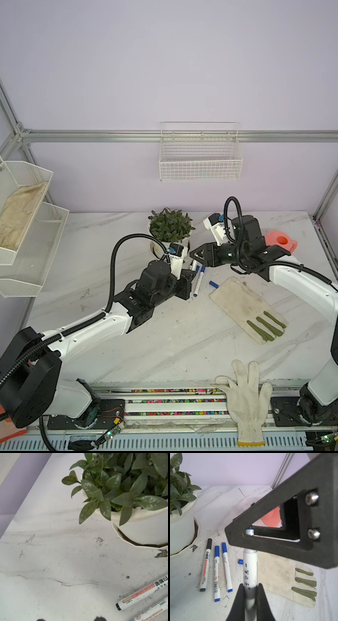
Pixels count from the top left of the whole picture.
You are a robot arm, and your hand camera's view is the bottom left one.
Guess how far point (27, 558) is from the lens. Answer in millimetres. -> 459 millimetres
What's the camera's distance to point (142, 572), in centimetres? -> 28.5 centimetres
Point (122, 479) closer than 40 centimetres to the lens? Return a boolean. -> True
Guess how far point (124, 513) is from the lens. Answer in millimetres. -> 160 millimetres
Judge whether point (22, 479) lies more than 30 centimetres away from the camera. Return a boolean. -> True
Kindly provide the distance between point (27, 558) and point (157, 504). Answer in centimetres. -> 40.7 centimetres
